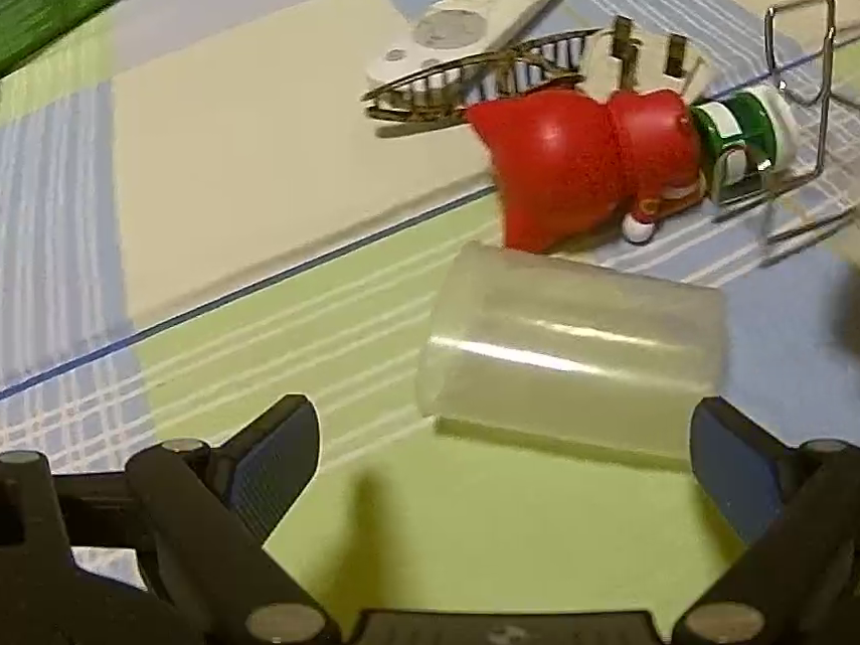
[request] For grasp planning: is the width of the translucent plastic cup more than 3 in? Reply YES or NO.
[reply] NO
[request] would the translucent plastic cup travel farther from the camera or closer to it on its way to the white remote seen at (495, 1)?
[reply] farther
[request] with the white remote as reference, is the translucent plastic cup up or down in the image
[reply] down
